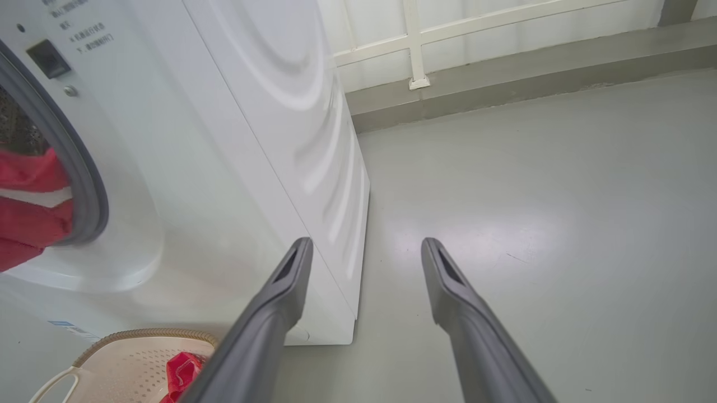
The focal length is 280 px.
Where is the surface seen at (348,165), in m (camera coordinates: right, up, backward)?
(-0.018, 0.118, -0.559)

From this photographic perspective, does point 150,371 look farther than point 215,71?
Yes

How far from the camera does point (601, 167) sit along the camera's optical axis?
61.9cm

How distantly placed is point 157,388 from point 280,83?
0.562 metres

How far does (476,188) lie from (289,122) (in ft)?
1.705

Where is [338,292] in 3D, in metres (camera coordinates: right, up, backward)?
(-0.027, -0.102, -0.414)

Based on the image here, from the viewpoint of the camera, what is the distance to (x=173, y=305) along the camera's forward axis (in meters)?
0.391

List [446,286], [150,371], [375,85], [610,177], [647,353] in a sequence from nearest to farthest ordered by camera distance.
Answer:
[446,286] → [647,353] → [150,371] → [610,177] → [375,85]

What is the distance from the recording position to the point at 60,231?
29.7cm

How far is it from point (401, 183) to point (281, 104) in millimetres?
514

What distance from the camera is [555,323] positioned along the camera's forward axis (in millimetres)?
417

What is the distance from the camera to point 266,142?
265 mm

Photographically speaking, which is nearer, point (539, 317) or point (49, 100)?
point (49, 100)

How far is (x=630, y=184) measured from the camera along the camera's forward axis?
563 millimetres

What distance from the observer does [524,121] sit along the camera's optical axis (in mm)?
833

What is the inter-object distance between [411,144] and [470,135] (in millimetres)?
185

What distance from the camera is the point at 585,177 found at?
0.612m

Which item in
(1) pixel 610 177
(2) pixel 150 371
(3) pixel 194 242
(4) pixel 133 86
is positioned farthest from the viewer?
(1) pixel 610 177

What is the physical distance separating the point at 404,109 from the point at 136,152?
0.918m

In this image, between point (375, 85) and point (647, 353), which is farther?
point (375, 85)

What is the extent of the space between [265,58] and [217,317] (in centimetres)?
34.8

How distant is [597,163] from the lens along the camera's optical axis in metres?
0.630

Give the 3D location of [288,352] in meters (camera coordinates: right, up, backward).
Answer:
(-0.123, -0.231, -0.497)
